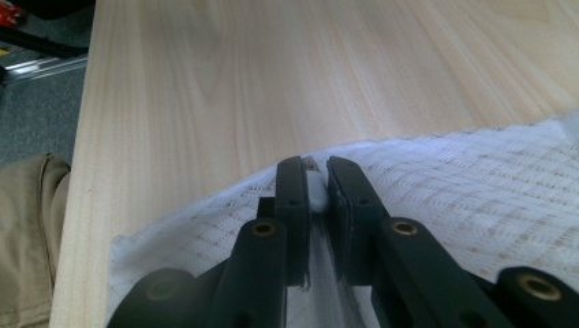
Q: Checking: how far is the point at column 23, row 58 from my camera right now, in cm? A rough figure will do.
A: 115 cm
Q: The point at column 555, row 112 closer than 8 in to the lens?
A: Yes
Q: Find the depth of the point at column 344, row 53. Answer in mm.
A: 160 mm
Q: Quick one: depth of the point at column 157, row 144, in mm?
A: 147 mm
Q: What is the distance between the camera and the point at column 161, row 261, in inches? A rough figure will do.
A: 4 in
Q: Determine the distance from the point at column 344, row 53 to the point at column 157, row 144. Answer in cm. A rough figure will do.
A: 11 cm
